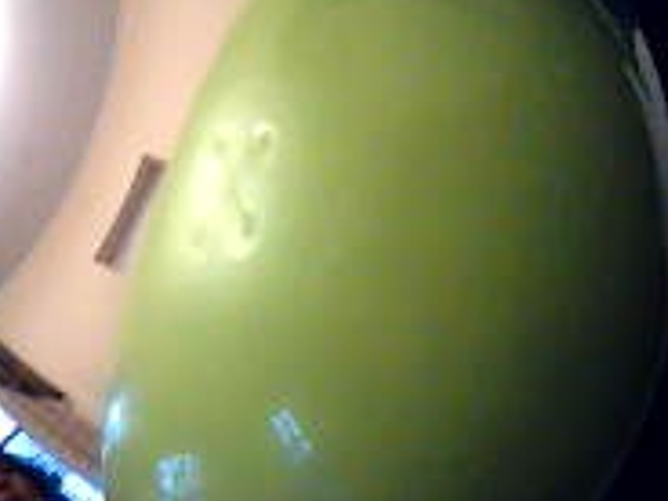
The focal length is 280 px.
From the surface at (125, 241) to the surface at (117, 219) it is 30 centimetres.
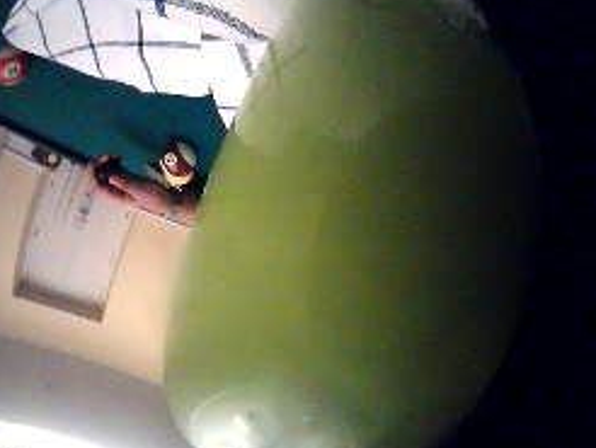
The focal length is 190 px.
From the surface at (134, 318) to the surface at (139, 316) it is 9 centimetres.
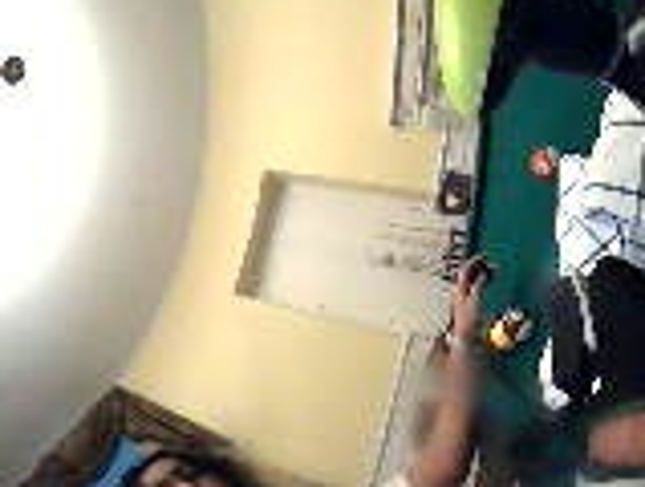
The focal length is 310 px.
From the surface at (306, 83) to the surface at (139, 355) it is 365 centimetres.
